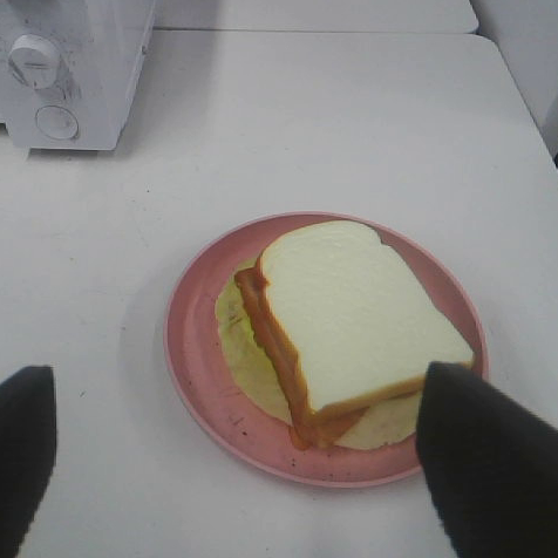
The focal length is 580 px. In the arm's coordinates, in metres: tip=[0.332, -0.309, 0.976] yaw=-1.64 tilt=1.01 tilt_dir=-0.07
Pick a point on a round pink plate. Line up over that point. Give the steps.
Round pink plate: pixel (204, 383)
Spot straight below the gripper: below the image
Offset right in the image ≈ -0.017 m
Offset up in the image ≈ 0.117 m
Image right, in the arm's axes = (cos(yaw), sin(yaw)) = (cos(-1.64), sin(-1.64)) = (-0.069, -0.998)
Image up, in the arm's axes = (-sin(yaw), cos(yaw)) = (0.998, -0.069)
Move = offset right * image right + offset up * image up = -0.017 * (-0.069, -0.998) + 0.117 * (0.998, -0.069) = (0.118, 0.009) m
New position = tip + move = (0.332, -0.309) + (0.118, 0.009) = (0.450, -0.300) m
Distance to move = sqrt(0.118^2 + 0.009^2) = 0.118 m
Lined up before the move (within 0.02 m)? 0.118 >= 0.02, so no
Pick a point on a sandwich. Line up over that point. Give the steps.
Sandwich: pixel (349, 325)
Spot straight below the gripper: below the image
Offset right in the image ≈ 0.073 m
Offset up in the image ≈ 0.134 m
Image right, in the arm's axes = (cos(yaw), sin(yaw)) = (cos(-1.64), sin(-1.64)) = (-0.069, -0.998)
Image up, in the arm's axes = (-sin(yaw), cos(yaw)) = (0.998, -0.069)
Move = offset right * image right + offset up * image up = 0.073 * (-0.069, -0.998) + 0.134 * (0.998, -0.069) = (0.129, -0.082) m
New position = tip + move = (0.332, -0.309) + (0.129, -0.082) = (0.461, -0.391) m
Distance to move = sqrt(0.129^2 + (-0.082)^2) = 0.153 m
Lined up before the move (within 0.02 m)? 0.153 >= 0.02, so no
